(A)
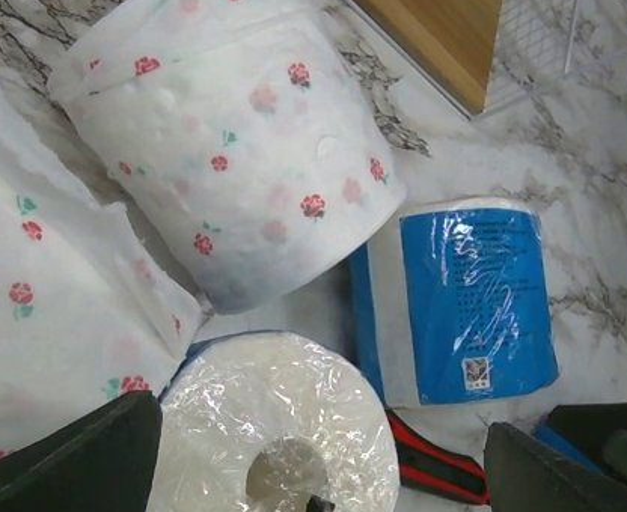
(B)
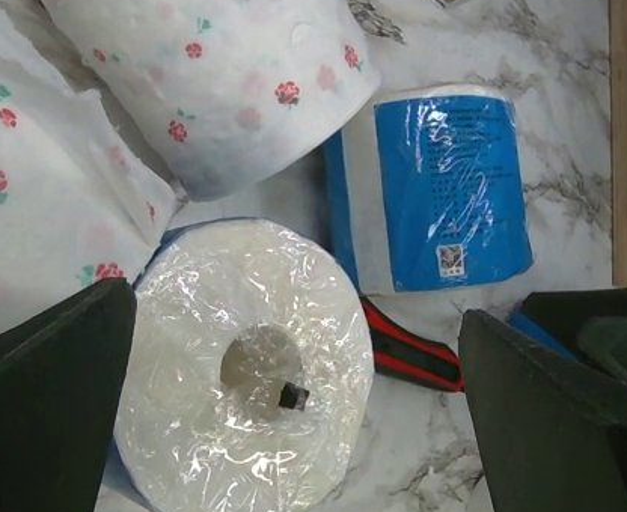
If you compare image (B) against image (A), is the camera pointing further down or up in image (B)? down
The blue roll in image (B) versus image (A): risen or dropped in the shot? risen
